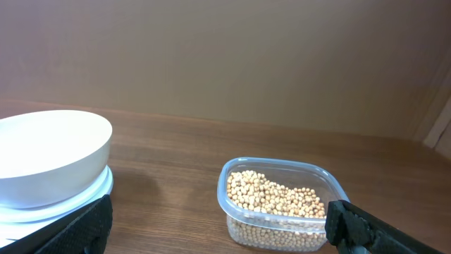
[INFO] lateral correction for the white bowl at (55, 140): left
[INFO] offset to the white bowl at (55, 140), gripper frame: 26.5 cm to the left, then 9.6 cm down, then 24.0 cm forward
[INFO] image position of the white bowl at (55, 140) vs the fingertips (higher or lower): higher
